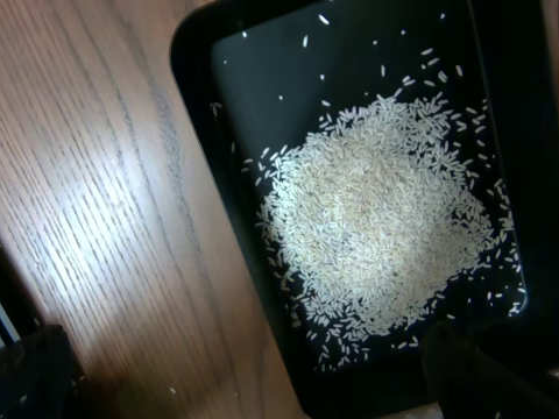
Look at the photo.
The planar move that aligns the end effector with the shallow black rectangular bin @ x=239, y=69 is 0 centimeters to the left and 5 centimeters up.
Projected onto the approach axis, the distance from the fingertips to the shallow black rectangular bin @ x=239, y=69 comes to 18 centimeters.
